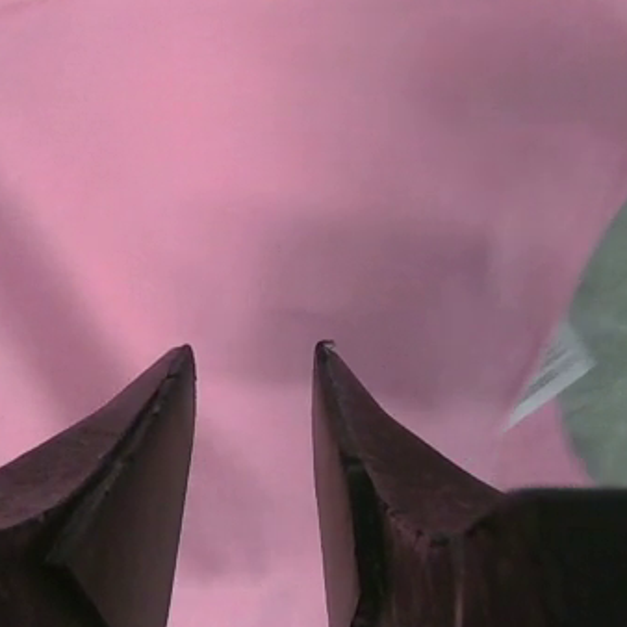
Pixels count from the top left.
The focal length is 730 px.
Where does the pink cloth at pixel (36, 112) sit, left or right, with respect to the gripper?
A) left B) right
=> A
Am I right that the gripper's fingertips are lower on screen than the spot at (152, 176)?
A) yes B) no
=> A
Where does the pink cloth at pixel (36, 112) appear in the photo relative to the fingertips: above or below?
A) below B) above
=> B
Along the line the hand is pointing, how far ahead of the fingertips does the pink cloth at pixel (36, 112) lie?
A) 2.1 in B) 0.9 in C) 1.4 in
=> A
